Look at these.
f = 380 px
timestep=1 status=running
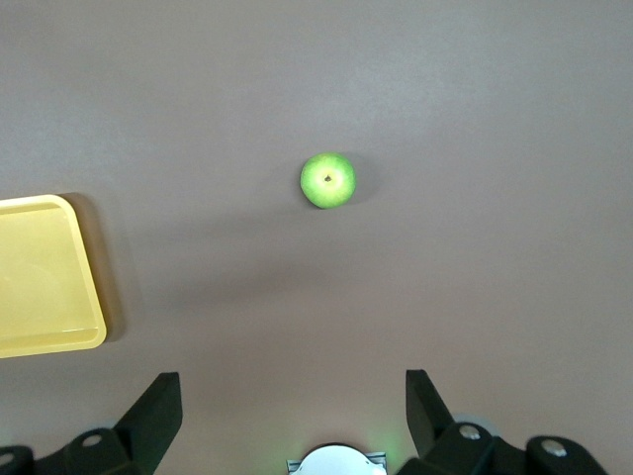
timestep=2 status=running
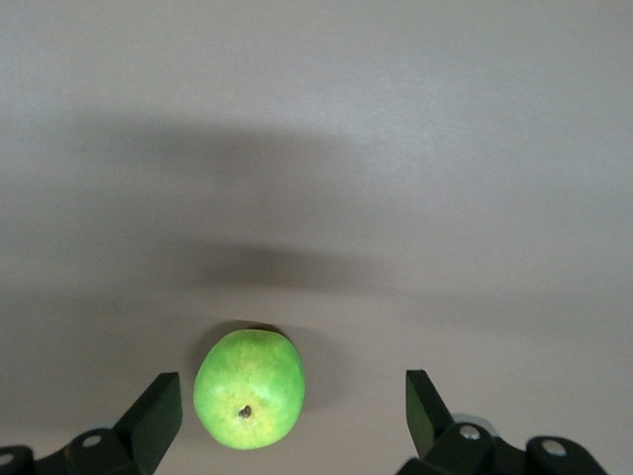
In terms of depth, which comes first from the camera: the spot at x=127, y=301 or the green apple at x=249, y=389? The green apple at x=249, y=389
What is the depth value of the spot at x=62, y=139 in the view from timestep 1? Around 592 mm
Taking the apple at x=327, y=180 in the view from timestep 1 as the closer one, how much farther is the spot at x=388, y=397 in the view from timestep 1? Around 156 mm
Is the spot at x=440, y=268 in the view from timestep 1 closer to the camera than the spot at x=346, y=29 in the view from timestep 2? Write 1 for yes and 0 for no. 0
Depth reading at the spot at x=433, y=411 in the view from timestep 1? Around 117 mm
